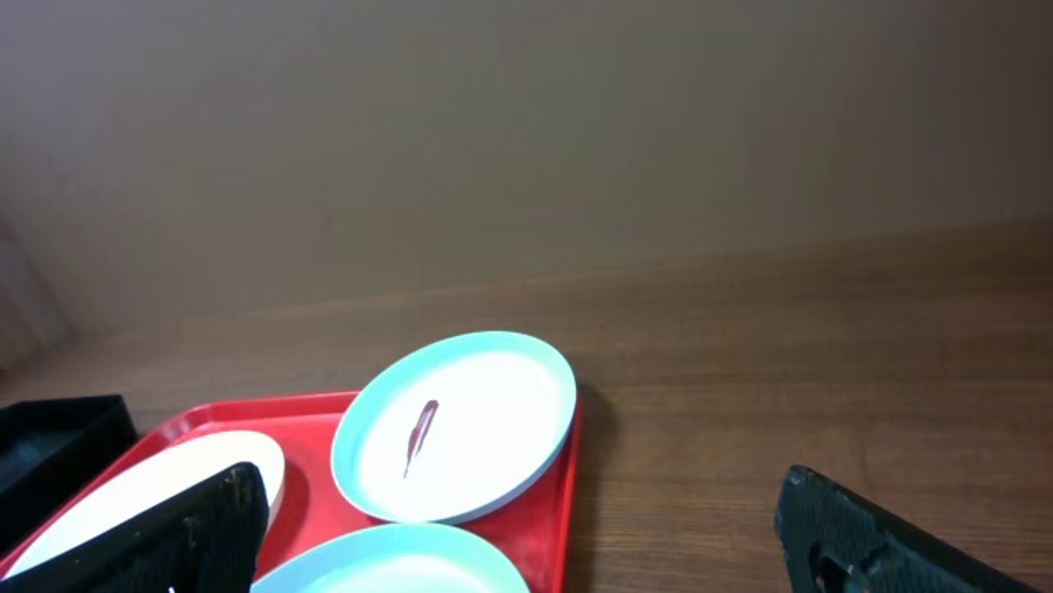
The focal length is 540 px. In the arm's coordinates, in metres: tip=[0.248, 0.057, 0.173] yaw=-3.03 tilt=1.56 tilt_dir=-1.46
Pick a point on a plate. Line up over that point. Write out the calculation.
Plate: pixel (454, 425)
Spot straight below the gripper: below the image
Gap right in the image: about -0.091 m
Gap up in the image: about 0.249 m
Image right, in the arm's axes = (cos(yaw), sin(yaw)) = (cos(-3.03), sin(-3.03)) = (-0.994, -0.111)
Image up, in the arm's axes = (-sin(yaw), cos(yaw)) = (0.111, -0.994)
Move = gap right * image right + gap up * image up = -0.091 * (-0.994, -0.111) + 0.249 * (0.111, -0.994) = (0.118, -0.237) m
Goal = tip + move = (0.248, 0.057) + (0.118, -0.237) = (0.366, -0.180) m
Distance to move = sqrt(0.118^2 + (-0.237)^2) = 0.265 m
Lined up before the move (within 0.02 m)? 0.265 >= 0.02, so no
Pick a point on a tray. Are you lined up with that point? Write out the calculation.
Tray: pixel (528, 526)
Spot straight below the gripper: below the image
Gap right in the image: about -0.037 m
Gap up in the image: about 0.155 m
Image right, in the arm's axes = (cos(yaw), sin(yaw)) = (cos(-3.03), sin(-3.03)) = (-0.994, -0.111)
Image up, in the arm's axes = (-sin(yaw), cos(yaw)) = (0.111, -0.994)
Move = gap right * image right + gap up * image up = -0.037 * (-0.994, -0.111) + 0.155 * (0.111, -0.994) = (0.054, -0.150) m
Goal = tip + move = (0.248, 0.057) + (0.054, -0.150) = (0.302, -0.093) m
Distance to move = sqrt(0.054^2 + (-0.150)^2) = 0.159 m
Lined up (within 0.02 m)? 0.159 >= 0.02, so no
